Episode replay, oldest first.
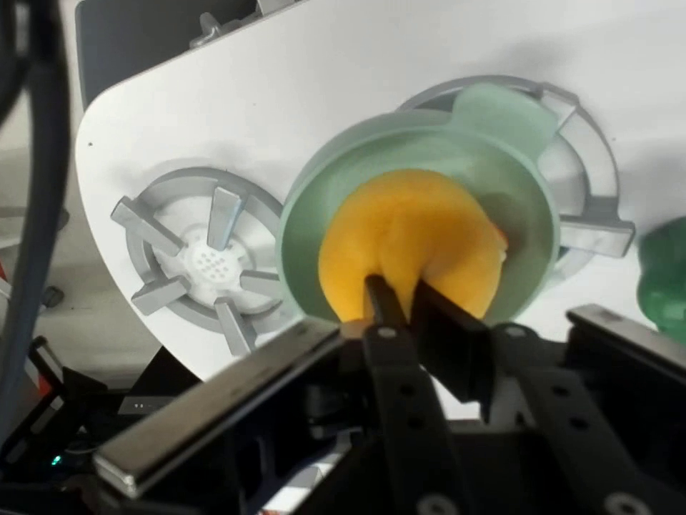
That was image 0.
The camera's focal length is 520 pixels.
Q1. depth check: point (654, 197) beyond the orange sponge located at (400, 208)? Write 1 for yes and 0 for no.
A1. 1

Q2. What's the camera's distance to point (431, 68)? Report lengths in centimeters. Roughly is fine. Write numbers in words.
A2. twenty-five centimetres

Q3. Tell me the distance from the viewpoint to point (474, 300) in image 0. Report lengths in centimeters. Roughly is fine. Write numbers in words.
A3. seventeen centimetres

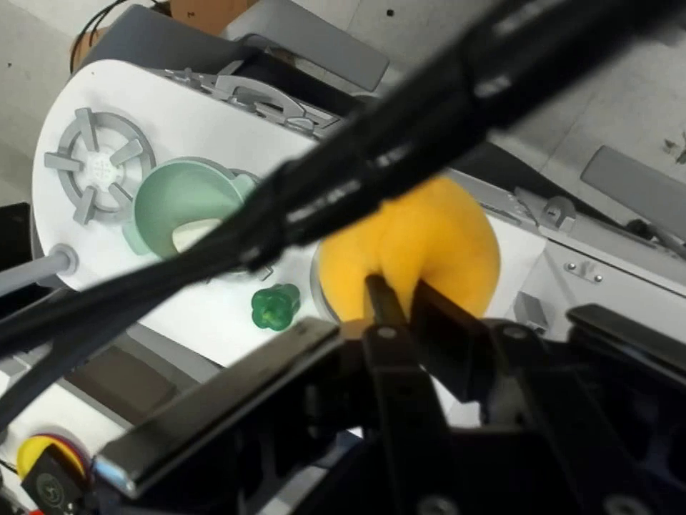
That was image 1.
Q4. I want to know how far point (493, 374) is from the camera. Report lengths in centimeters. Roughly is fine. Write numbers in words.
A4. ten centimetres

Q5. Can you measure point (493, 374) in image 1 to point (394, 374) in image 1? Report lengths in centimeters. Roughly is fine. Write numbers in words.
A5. two centimetres

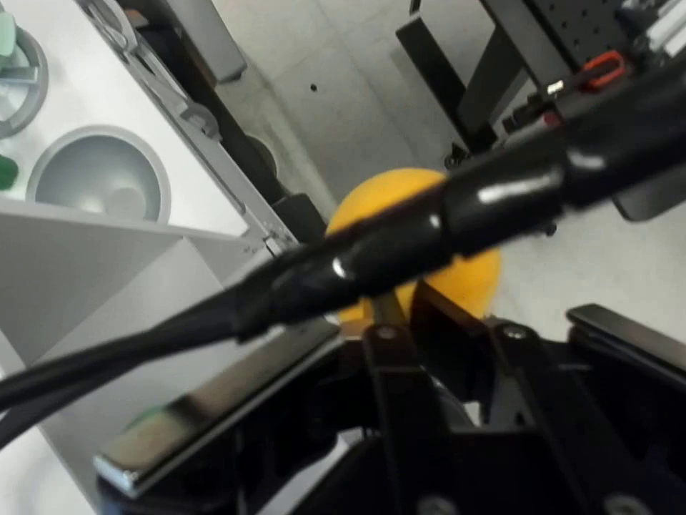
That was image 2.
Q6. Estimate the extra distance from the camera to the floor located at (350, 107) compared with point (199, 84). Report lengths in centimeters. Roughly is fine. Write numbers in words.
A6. forty-six centimetres

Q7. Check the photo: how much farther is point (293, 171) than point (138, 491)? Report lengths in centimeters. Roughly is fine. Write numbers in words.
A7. one hundred thirty-six centimetres

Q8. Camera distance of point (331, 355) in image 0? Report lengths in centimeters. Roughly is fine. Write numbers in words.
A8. twelve centimetres

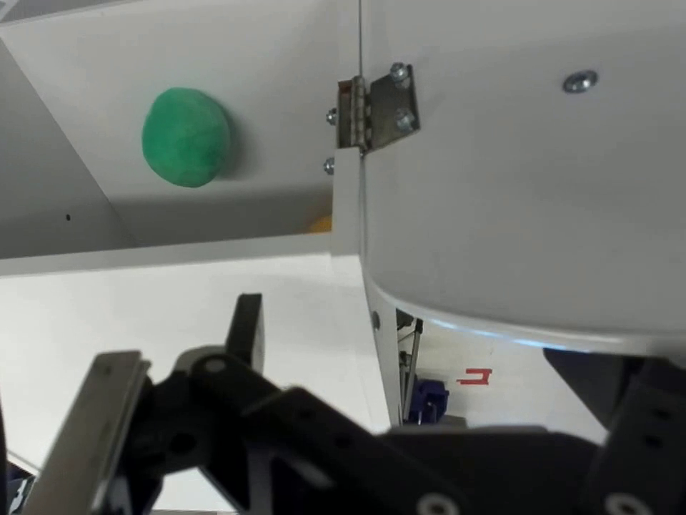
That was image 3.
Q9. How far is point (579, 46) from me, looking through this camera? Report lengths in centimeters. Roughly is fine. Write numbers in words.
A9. twenty centimetres

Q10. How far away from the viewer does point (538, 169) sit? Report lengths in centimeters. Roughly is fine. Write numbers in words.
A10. seventeen centimetres

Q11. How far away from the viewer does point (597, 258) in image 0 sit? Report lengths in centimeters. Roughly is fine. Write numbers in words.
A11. twenty-nine centimetres

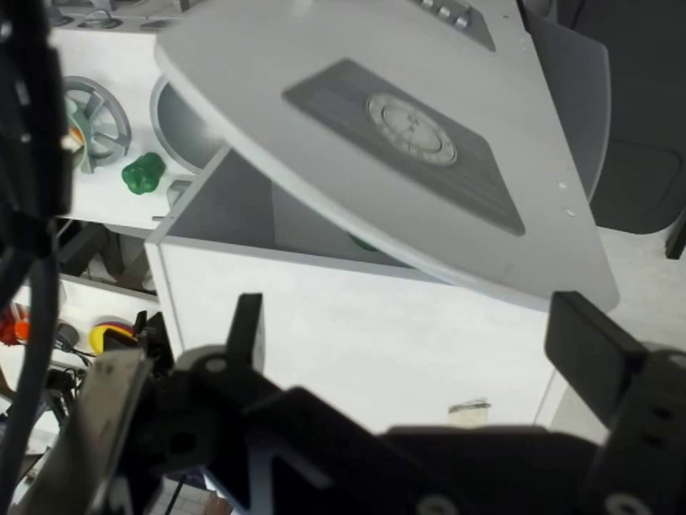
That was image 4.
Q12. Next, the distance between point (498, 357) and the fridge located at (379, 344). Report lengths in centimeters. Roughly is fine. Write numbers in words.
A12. seven centimetres

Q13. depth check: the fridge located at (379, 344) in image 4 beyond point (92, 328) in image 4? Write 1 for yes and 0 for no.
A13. 0

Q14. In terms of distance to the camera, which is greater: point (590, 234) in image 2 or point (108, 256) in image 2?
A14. point (590, 234) in image 2

